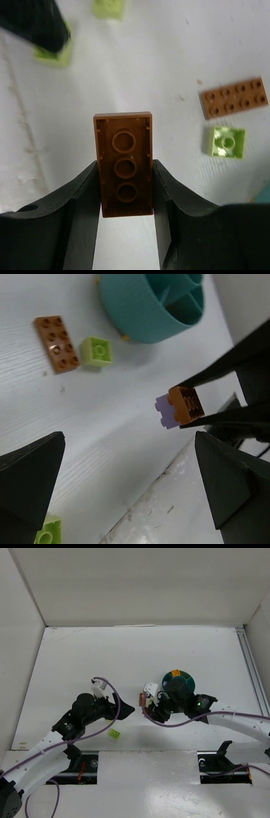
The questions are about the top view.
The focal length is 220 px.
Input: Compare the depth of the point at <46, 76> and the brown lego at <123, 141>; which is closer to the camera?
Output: The brown lego at <123, 141>
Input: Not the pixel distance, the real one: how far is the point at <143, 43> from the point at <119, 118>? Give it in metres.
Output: 0.165 m
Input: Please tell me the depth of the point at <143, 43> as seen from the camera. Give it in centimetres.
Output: 25.4 cm
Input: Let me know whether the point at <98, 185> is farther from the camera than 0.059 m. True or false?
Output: True
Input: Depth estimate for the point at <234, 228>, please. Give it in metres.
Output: 0.032 m
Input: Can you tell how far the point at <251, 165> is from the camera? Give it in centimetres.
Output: 23.8 cm
